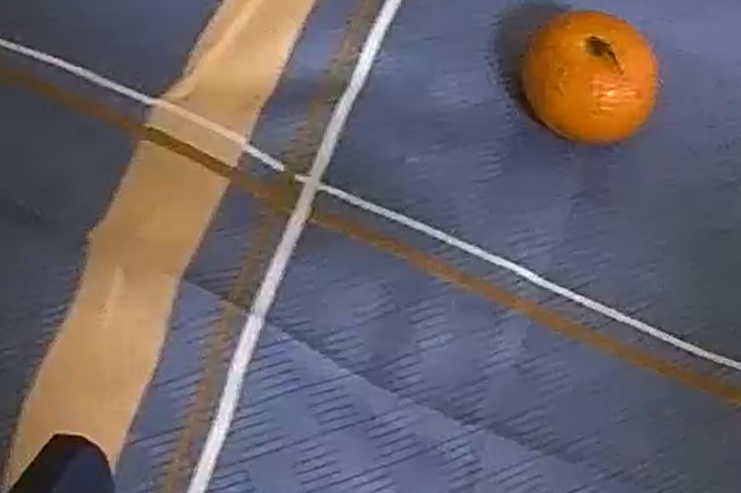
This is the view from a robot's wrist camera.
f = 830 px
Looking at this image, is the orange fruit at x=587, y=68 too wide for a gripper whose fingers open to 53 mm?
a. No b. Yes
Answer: a.
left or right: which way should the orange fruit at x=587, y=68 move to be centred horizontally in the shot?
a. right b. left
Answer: b.
